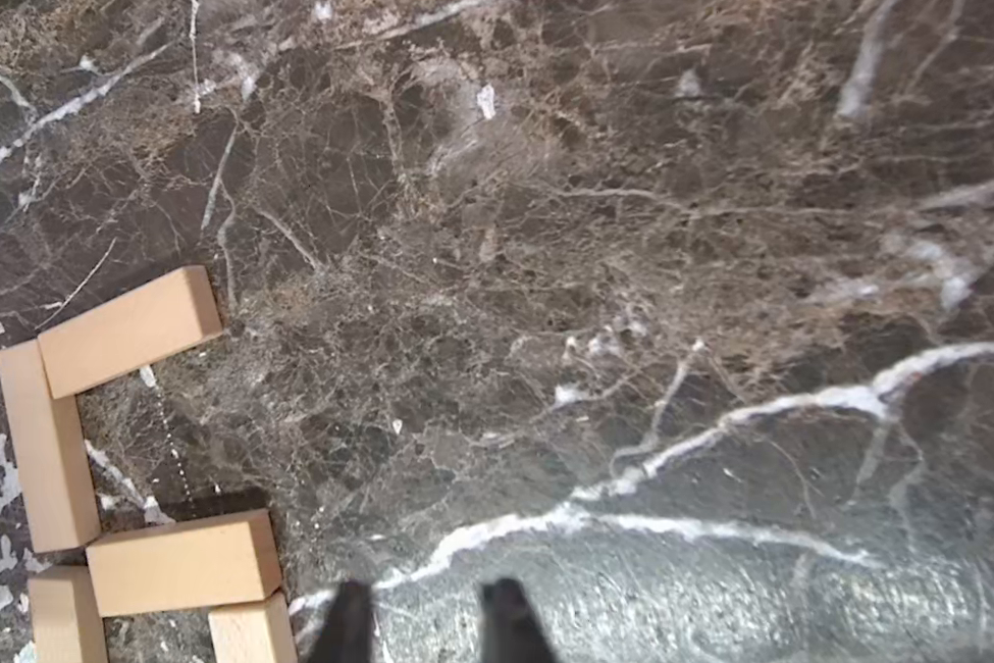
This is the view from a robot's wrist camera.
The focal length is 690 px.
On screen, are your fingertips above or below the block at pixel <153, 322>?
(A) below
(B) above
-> (A)
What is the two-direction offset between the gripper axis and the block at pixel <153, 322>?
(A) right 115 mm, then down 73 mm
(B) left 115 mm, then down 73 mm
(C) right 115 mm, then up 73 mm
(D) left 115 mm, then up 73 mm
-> (B)
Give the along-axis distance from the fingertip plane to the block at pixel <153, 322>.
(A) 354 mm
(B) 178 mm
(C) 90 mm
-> (B)
